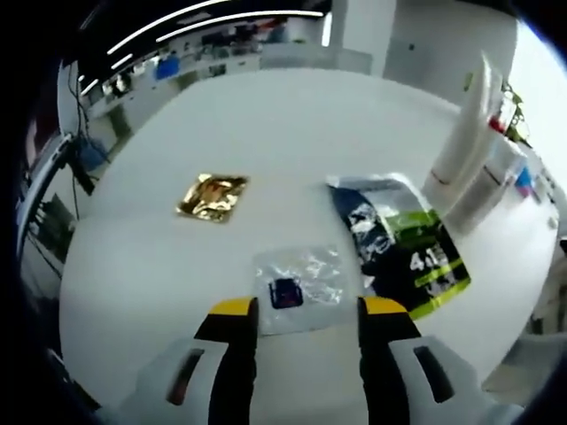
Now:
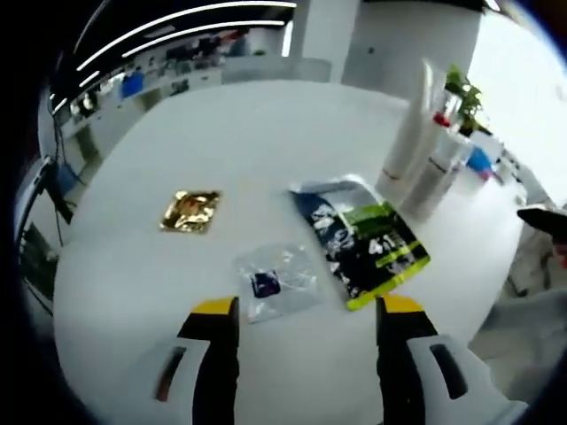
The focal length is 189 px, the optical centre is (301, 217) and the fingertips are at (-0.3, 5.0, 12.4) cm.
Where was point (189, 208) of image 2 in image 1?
[211, 193]
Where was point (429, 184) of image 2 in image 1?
[481, 195]
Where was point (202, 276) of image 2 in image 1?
[216, 272]
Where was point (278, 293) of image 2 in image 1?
[300, 305]
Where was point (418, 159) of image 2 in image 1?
[470, 165]
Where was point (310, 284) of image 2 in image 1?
[338, 299]
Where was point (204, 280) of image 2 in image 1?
[217, 276]
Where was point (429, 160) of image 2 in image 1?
[483, 168]
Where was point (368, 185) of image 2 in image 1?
[413, 187]
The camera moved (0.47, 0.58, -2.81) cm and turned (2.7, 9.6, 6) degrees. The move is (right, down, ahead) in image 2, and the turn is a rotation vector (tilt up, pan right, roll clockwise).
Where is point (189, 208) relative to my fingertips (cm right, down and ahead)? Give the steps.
Same point in image 1: (211, 193)
Lens distortion: too large to triangulate
Depth ≈ 19.6 cm
Right of the camera ≈ -13.3 cm
Down from the camera ≈ -1.1 cm
Offset = (right, down, depth) − fingertips = (-13.3, -1.1, 19.6) − (-0.3, 5.0, 12.4) = (-13.0, -6.1, 7.2) cm
Between the fingers? no
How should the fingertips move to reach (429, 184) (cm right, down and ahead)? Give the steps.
Same point in image 1: (481, 195)
Lens distortion: too large to triangulate
Depth ≈ 18.1 cm
Right of the camera ≈ 15.0 cm
Down from the camera ≈ -3.9 cm
Offset = (right, down, depth) − fingertips = (15.0, -3.9, 18.1) − (-0.3, 5.0, 12.4) = (15.3, -8.9, 5.7) cm
Between the fingers? no
